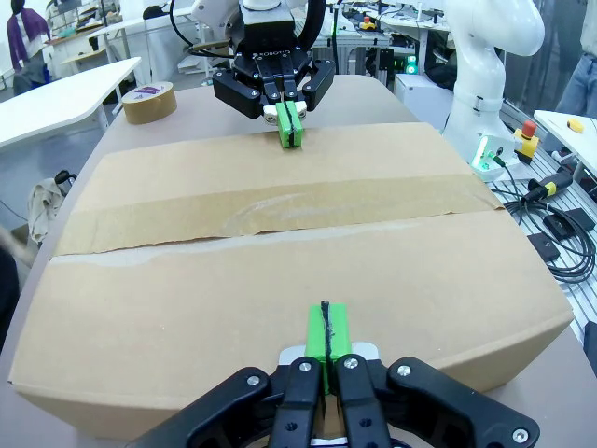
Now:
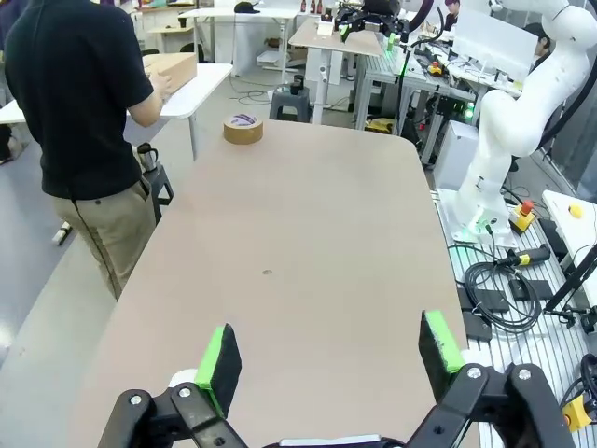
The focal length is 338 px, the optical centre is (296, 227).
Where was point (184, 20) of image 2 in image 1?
[95, 40]
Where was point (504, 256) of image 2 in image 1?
[524, 191]
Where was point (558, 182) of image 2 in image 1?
[518, 118]
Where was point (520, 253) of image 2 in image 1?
[543, 182]
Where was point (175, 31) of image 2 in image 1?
[88, 55]
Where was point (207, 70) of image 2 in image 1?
[112, 68]
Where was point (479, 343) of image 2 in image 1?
hidden
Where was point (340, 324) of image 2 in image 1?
hidden
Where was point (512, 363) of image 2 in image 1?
[589, 322]
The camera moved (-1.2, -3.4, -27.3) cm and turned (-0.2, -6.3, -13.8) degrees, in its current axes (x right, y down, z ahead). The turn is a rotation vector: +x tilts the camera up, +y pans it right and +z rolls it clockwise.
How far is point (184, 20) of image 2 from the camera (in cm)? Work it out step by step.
Match in image 1: (95, 40)
Lens distortion: too large to triangulate
Depth ≈ 337.2 cm
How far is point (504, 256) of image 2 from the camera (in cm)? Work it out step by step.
Match in image 1: (524, 191)
Lens distortion: too large to triangulate
Depth ≈ 86.7 cm
